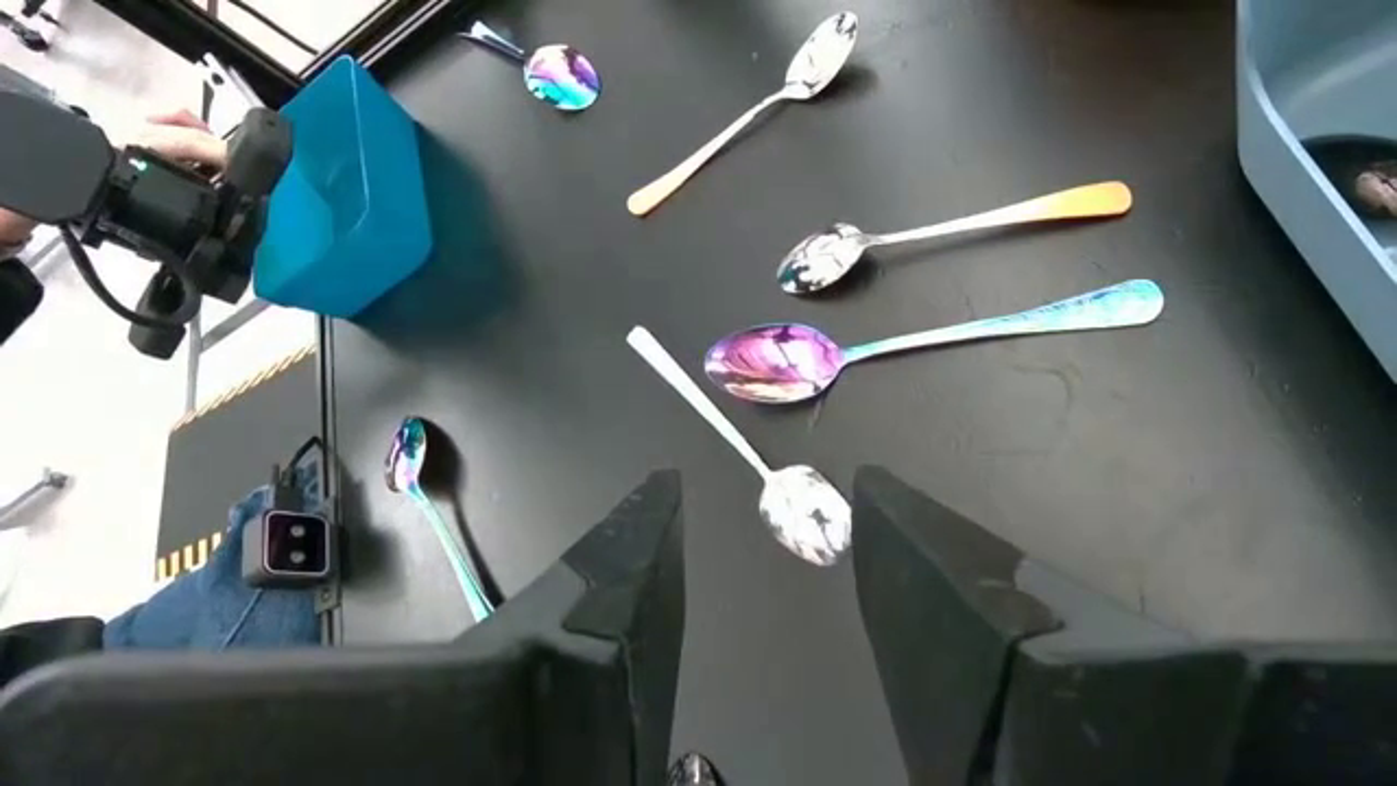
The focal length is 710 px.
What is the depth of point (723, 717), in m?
0.335
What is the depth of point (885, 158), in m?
0.379
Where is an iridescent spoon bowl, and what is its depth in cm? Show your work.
Location: (778, 361)
Endpoints: (706, 372), (1154, 318)
Size in pixels = sqrt((1154 - 706)^2 + (372 - 318)^2) = 451 px
Physical size: about 20.0 cm
Depth = focal length * physical size / size in pixels = 710 * 20.0 / 451 = 31.5 cm
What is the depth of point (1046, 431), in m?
0.304
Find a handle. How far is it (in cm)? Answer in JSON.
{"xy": [642, 341], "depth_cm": 42.2}
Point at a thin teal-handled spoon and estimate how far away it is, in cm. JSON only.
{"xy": [404, 461], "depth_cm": 47.0}
